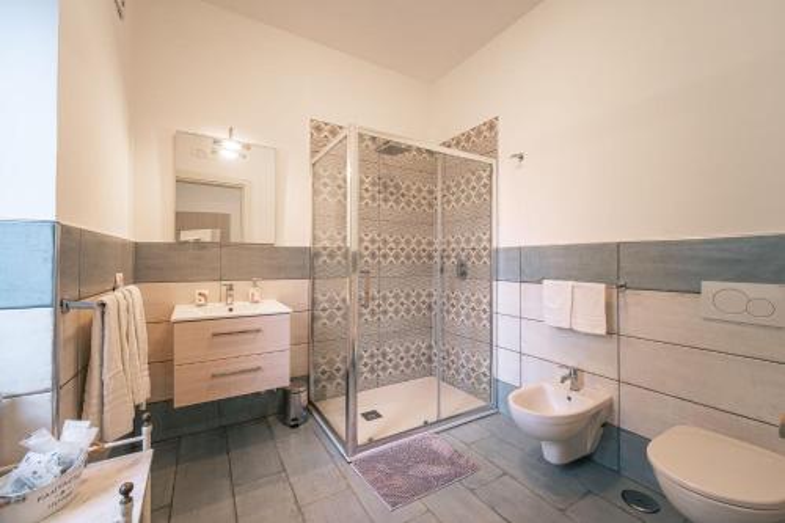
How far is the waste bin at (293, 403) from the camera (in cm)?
229.3
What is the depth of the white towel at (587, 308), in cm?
185.5
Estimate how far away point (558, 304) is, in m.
2.01
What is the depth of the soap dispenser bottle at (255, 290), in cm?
232.4
